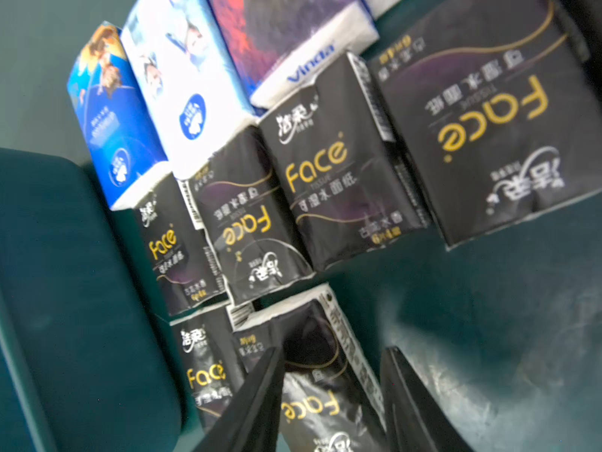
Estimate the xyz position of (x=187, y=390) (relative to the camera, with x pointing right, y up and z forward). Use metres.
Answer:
(-0.074, -0.102, 0.177)

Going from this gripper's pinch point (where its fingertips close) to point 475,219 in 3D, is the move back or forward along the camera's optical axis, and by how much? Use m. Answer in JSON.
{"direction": "back", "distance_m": 0.025}

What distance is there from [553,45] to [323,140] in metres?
0.066

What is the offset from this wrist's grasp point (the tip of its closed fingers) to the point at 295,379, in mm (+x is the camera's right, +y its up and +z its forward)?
(-10, -7, 6)

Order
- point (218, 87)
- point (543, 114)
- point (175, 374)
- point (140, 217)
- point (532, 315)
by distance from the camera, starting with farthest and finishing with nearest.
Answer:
1. point (175, 374)
2. point (140, 217)
3. point (218, 87)
4. point (532, 315)
5. point (543, 114)

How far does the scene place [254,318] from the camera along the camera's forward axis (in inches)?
4.71

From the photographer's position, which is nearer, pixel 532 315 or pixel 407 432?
pixel 407 432

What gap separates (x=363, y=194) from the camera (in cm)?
8.4

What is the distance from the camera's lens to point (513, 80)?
0.063m

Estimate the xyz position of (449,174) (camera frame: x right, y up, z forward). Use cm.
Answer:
(4.5, 1.4, 7.3)

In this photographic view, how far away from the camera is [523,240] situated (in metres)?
0.083

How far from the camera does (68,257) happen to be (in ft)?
0.537

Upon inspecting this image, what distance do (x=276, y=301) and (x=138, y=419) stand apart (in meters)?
0.105

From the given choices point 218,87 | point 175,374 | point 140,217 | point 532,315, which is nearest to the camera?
point 532,315

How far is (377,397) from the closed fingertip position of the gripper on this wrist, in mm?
28

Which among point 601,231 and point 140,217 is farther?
point 140,217

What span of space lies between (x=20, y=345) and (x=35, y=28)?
24.0 cm

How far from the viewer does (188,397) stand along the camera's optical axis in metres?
0.177

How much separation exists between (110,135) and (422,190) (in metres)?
0.152

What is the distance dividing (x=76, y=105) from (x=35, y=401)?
139 mm

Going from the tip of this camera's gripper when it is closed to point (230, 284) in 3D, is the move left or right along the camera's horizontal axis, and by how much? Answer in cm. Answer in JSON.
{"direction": "left", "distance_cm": 4.0}

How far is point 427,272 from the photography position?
99mm

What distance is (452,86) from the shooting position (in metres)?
0.070

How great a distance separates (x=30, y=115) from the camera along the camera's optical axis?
24.0 centimetres

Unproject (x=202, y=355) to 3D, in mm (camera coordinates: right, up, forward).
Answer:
(-48, -60, 131)

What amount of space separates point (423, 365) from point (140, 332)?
170 millimetres

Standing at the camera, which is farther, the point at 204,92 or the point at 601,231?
the point at 204,92
